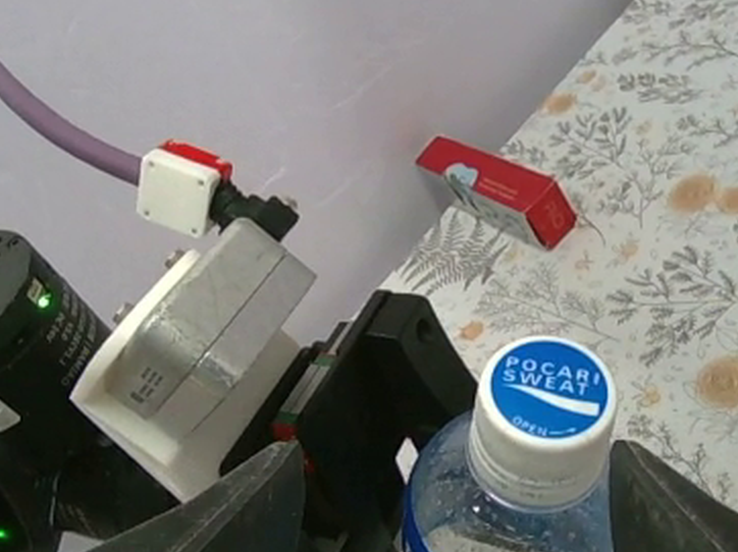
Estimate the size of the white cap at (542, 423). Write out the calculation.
Real size ≈ 3.7 cm
Opposite edges: (528, 506), (557, 338)
Size in pixels = √((557 − 528)² + (506 − 338)²) = 170 px
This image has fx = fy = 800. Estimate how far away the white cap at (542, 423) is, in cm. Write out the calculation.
Depth = focal length × real size ÷ size in pixels = 800 × 3.7 ÷ 170 = 17.4 cm
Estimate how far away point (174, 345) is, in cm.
16.7
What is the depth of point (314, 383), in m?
0.229
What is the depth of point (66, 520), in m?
0.271
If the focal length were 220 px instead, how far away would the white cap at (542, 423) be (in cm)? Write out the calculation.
Depth = focal length × real size ÷ size in pixels = 220 × 3.7 ÷ 170 = 4.8 cm
